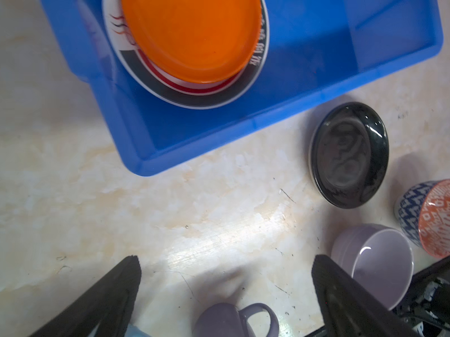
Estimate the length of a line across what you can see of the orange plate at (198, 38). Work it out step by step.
True size ≈ 13.5 cm
Edges: (136, 41), (256, 41)
Size in pixels = 256 - 136 = 120 px
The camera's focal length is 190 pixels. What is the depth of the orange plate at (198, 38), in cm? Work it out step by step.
Distance from the camera = focal length · true size / size in pixels = 190 · 13.5 / 120 = 21.4 cm
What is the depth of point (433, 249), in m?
0.31
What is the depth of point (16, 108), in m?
0.20
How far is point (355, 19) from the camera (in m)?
0.29
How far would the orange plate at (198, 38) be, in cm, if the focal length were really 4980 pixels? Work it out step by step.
Distance from the camera = focal length · true size / size in pixels = 4980 · 13.5 / 120 = 560.2 cm
